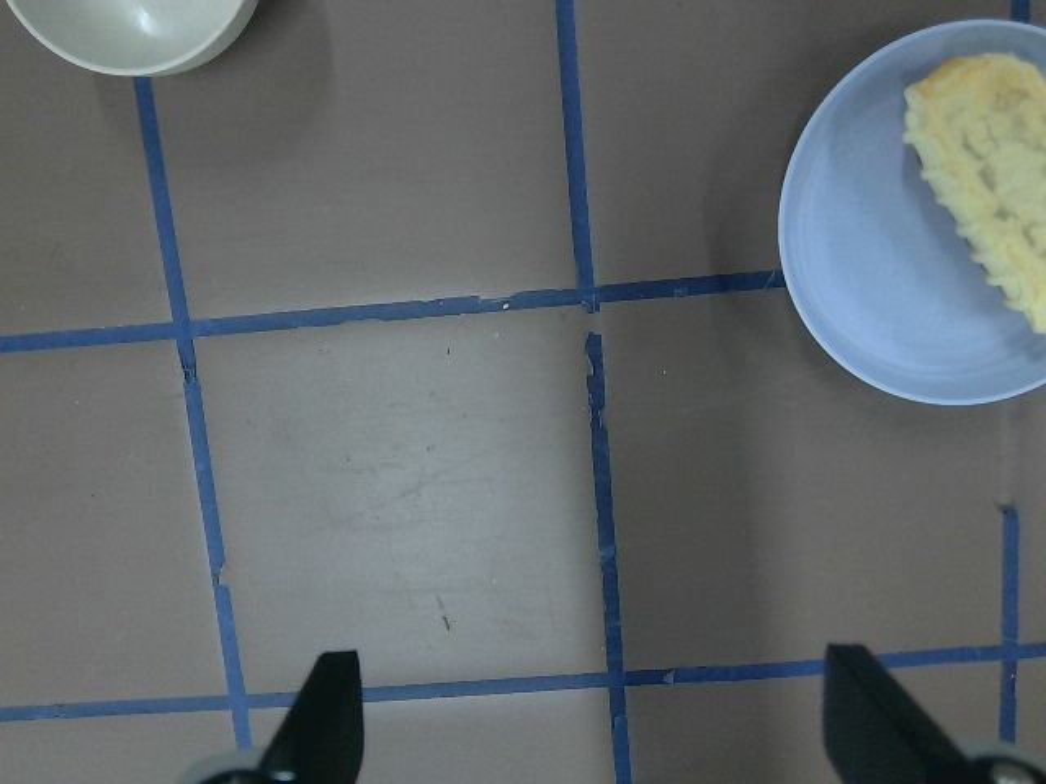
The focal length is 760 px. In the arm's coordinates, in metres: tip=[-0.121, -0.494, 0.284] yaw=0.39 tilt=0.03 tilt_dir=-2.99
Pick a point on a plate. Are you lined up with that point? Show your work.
Plate: at (888, 289)
Going straight down, the gripper lands at: (564, 439)
Error right in the image ≈ 0.184 m
Error up in the image ≈ 0.083 m
Image right, in the arm's axes = (cos(yaw), sin(yaw)) = (cos(0.39), sin(0.39)) = (0.925, 0.380)
Image up, in the arm's axes = (-sin(yaw), cos(yaw)) = (-0.380, 0.925)
Move = error right × image right + error up × image up = 0.184 × (0.925, 0.380) + 0.083 × (-0.380, 0.925) = (0.139, 0.147) m
Goal = tip + move = (-0.121, -0.494) + (0.139, 0.147) = (0.018, -0.347) m
Length of the move = √(0.139² + 0.147²) = 0.202 m
Lined up (within 0.02 m)? 0.202 ≥ 0.02, so no
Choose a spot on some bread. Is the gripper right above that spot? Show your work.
Bread: at (974, 118)
Going straight down, the gripper lands at: (564, 439)
Error right in the image ≈ 0.206 m
Error up in the image ≈ 0.166 m
Image right, in the arm's axes = (cos(yaw), sin(yaw)) = (cos(0.39), sin(0.39)) = (0.925, 0.380)
Image up, in the arm's axes = (-sin(yaw), cos(yaw)) = (-0.380, 0.925)
Move = error right × image right + error up × image up = 0.206 × (0.925, 0.380) + 0.166 × (-0.380, 0.925) = (0.127, 0.232) m
Goal = tip + move = (-0.121, -0.494) + (0.127, 0.232) = (0.006, -0.262) m
Length of the move = √(0.127² + 0.232²) = 0.264 m
Lined up (within 0.02 m)? 0.264 ≥ 0.02, so no
